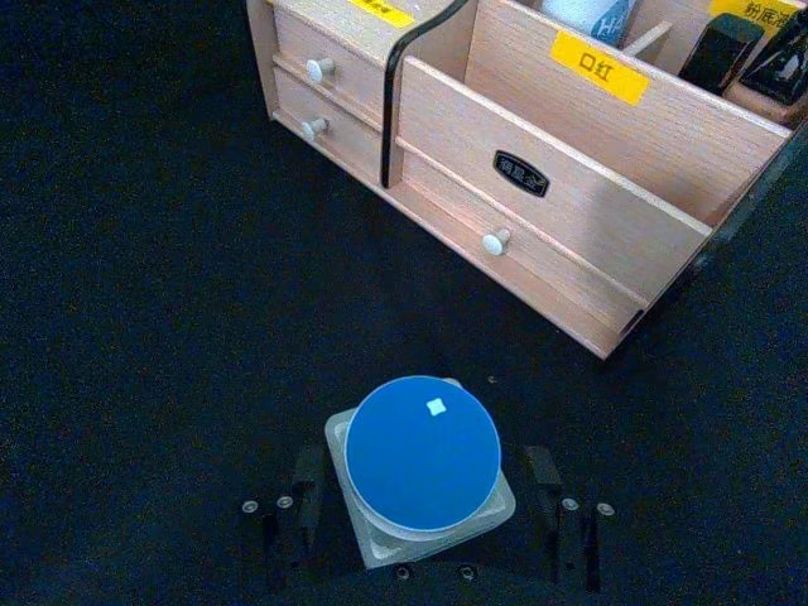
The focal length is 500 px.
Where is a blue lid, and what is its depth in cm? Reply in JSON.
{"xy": [422, 445], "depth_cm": 17.0}
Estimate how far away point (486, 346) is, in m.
0.258
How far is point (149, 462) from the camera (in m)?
0.219
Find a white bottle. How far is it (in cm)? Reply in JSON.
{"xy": [601, 19], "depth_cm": 23.7}
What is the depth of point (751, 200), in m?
0.185
